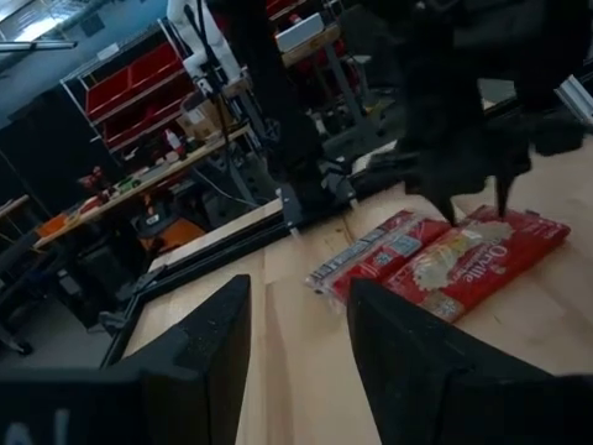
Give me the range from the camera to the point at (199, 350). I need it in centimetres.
6 centimeters
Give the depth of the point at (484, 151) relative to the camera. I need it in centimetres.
33 centimeters
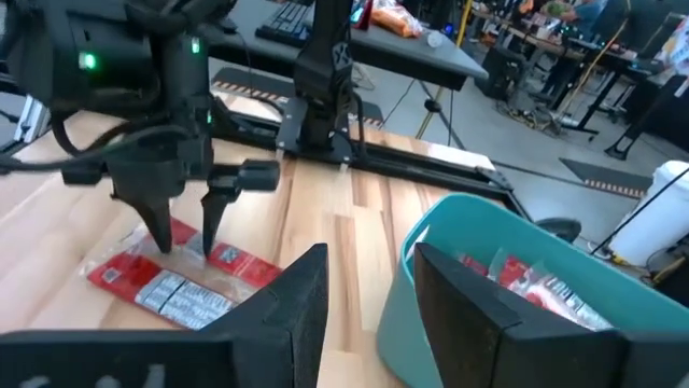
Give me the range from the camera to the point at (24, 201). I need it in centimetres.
36 centimeters
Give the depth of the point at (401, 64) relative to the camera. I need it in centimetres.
84 centimeters
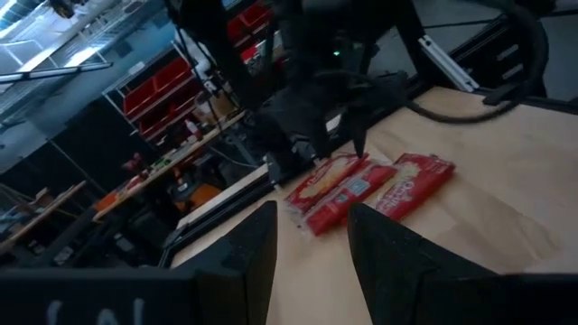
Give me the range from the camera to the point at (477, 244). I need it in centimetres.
30 centimeters
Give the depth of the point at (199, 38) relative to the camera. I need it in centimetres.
48 centimeters
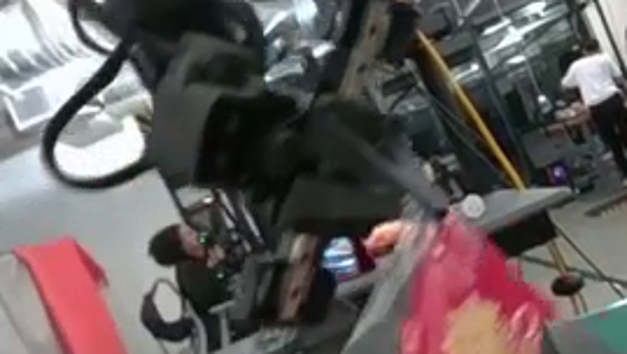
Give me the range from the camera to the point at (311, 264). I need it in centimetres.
39 centimeters
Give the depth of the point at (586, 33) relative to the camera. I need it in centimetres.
506 centimeters
